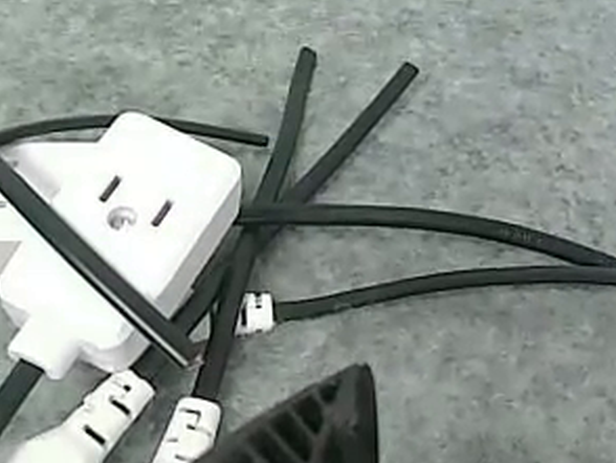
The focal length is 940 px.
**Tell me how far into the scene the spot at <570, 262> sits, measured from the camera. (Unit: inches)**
9.5

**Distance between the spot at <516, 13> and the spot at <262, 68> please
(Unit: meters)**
0.092

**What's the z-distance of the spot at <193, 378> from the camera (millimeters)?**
221

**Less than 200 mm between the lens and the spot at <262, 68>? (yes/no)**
no

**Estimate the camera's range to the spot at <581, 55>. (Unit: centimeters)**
30.7

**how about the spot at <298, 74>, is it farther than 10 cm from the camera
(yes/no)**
yes

